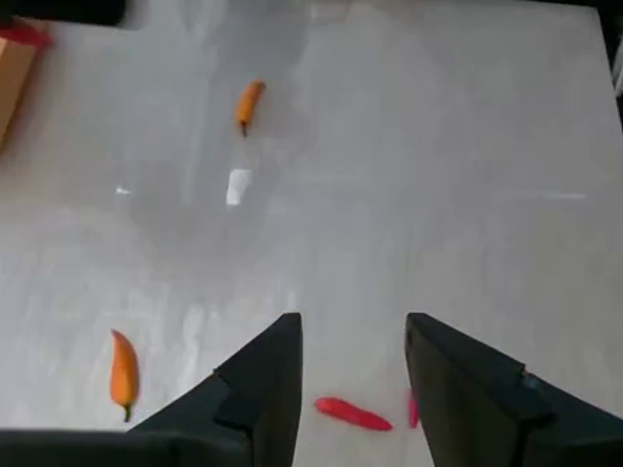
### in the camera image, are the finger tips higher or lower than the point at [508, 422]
higher

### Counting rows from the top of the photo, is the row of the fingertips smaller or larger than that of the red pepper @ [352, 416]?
smaller

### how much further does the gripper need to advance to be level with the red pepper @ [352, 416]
171 millimetres

